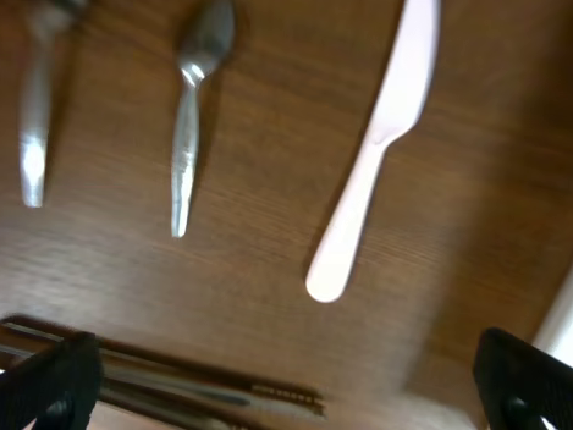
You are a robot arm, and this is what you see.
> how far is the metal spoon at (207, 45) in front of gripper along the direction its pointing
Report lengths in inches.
6.1 in
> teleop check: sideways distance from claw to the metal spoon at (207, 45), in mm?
left 44 mm
